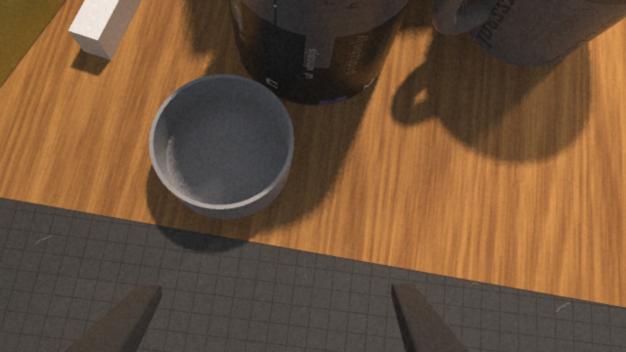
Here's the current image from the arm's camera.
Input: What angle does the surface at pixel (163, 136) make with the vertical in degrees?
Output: 2
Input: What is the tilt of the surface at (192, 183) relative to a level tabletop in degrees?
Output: 0
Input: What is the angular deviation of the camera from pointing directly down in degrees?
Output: 16
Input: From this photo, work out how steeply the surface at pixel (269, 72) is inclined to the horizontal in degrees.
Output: 90
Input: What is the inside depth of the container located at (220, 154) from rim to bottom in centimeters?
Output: 2
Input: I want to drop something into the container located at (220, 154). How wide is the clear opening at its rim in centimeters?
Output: 5
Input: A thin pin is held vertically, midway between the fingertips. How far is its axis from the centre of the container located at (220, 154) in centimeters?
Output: 6
